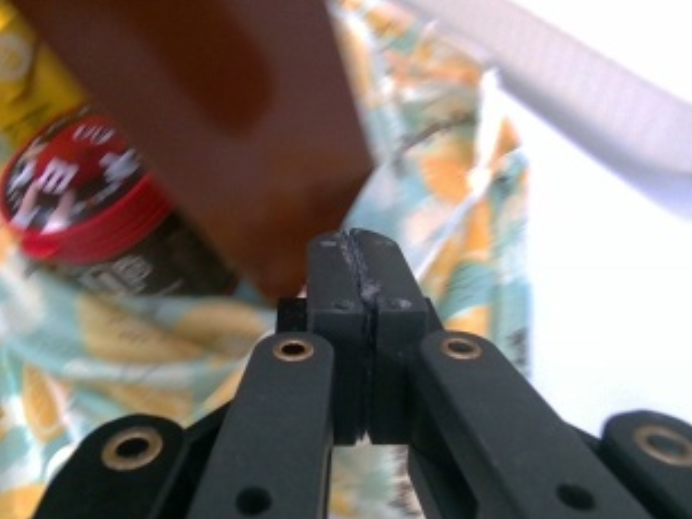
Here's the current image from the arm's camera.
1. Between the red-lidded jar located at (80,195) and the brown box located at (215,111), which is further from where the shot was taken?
The red-lidded jar is the farther one.
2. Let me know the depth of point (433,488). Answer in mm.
I'd estimate 72 millimeters.
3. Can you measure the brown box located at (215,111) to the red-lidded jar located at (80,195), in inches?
Around 3.0 inches.
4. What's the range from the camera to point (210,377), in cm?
16.3 centimeters from the camera.
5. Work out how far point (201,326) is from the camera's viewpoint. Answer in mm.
About 170 millimeters.
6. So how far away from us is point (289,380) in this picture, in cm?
Estimated at 6.6 centimeters.
